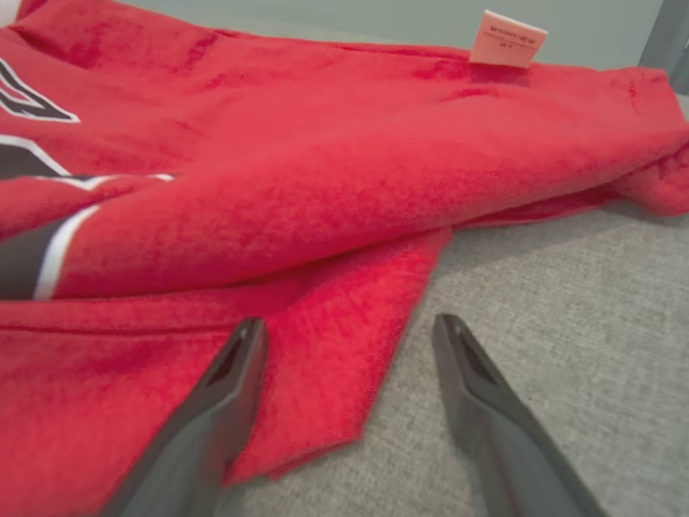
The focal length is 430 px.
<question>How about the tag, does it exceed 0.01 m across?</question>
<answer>Yep.</answer>
